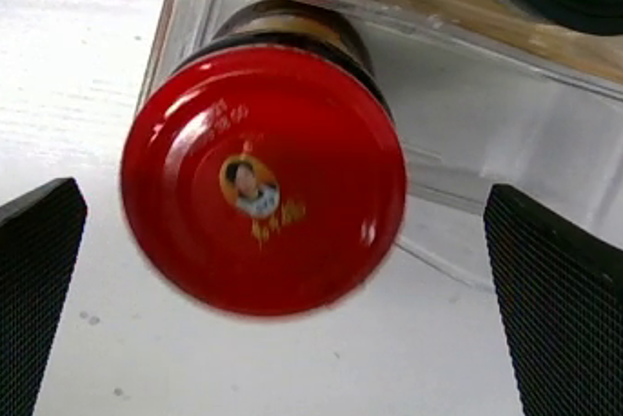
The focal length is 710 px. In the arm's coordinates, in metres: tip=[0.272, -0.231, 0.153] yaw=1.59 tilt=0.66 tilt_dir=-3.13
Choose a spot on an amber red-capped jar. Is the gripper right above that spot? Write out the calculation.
Amber red-capped jar: pixel (264, 173)
Where the gripper would land: (280, 189)
Error right in the image ≈ -0.003 m
Error up in the image ≈ 0.003 m
Image right, in the arm's axes = (cos(yaw), sin(yaw)) = (cos(1.59), sin(1.59)) = (-0.019, 1.000)
Image up, in the arm's axes = (-sin(yaw), cos(yaw)) = (-1.000, -0.019)
Move = error right × image right + error up × image up = -0.003 × (-0.019, 1.000) + 0.003 × (-1.000, -0.019) = (-0.003, -0.003) m
Target = tip + move = (0.272, -0.231) + (-0.003, -0.003) = (0.269, -0.234) m
Length of the move = √((-0.003)² + (-0.003)²) = 0.004 m
Lined up (within 0.02 m)? 0.004 < 0.02, so yes
